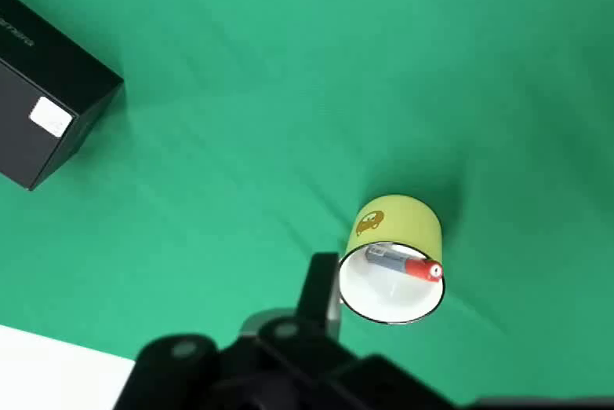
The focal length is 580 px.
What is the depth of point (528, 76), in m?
0.47
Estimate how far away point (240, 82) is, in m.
0.50
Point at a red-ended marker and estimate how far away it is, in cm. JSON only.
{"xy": [385, 257], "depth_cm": 51.3}
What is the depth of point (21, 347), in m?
0.74
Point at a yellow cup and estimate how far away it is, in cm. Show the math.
Location: (385, 294)
Edge pixels: (392, 195), (392, 323)
Size in pixels = 323 − 195 = 128 px
Physical size ≈ 11.9 cm
Depth = focal length × physical size / size in pixels = 580 × 11.9 / 128 = 53.9 cm
